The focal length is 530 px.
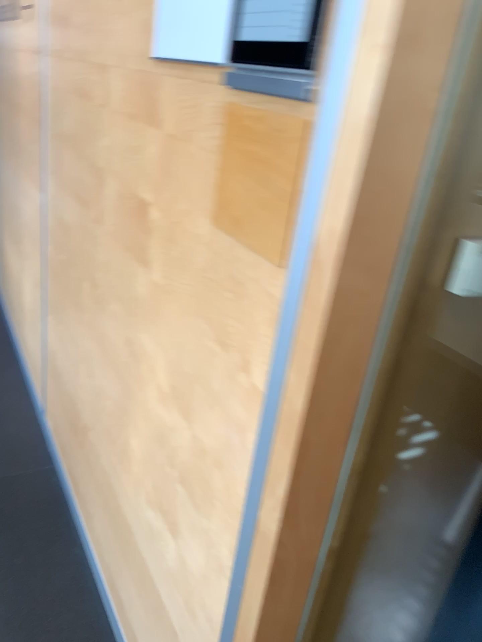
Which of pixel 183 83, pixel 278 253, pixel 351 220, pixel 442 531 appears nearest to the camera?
pixel 351 220

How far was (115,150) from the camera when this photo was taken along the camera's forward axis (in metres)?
1.28

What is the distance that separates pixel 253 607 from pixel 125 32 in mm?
1205

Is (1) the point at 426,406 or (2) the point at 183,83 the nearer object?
(1) the point at 426,406

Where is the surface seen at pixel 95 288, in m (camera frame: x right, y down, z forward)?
(-0.41, -0.07, 1.49)

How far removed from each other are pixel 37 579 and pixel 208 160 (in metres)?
1.53

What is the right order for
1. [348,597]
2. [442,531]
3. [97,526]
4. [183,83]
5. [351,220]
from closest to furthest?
[351,220] < [183,83] < [348,597] < [442,531] < [97,526]

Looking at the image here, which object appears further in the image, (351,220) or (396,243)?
(396,243)

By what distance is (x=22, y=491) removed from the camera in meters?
2.08

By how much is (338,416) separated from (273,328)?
0.15 meters

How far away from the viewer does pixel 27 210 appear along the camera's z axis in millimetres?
2363

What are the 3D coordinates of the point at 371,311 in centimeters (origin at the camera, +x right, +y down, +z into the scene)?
(16, 0, 63)

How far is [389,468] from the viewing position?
3.00 ft

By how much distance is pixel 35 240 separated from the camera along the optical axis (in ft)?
7.82

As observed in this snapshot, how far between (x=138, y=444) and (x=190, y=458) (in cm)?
31

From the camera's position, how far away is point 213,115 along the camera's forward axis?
88 centimetres

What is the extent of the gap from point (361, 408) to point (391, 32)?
46 cm

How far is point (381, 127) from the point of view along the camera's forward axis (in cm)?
57

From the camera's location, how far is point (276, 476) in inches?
29.5

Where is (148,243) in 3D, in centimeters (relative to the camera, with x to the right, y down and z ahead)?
(-20, -15, 114)

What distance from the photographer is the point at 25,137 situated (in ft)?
7.48

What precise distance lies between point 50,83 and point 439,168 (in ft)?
5.00

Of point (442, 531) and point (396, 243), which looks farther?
point (442, 531)
